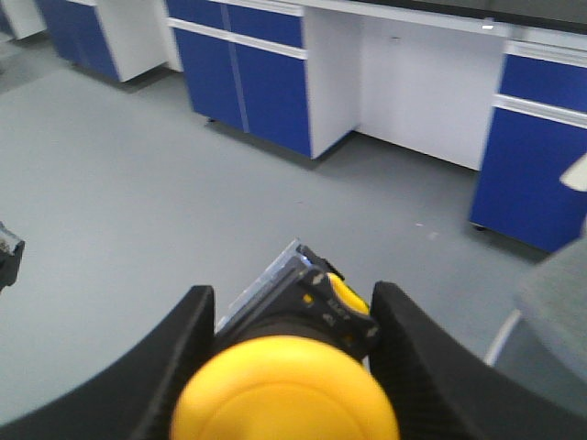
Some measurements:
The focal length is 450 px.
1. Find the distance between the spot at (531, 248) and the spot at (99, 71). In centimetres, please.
Approx. 246.7 cm
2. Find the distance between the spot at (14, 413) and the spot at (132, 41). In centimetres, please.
Approx. 200.3 cm
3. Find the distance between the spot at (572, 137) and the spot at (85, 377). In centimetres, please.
Approx. 139.0 cm
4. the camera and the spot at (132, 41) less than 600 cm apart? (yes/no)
Yes
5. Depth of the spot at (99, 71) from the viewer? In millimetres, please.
Approx. 2726 mm
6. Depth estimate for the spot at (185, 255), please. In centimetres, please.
Approx. 158.8 cm
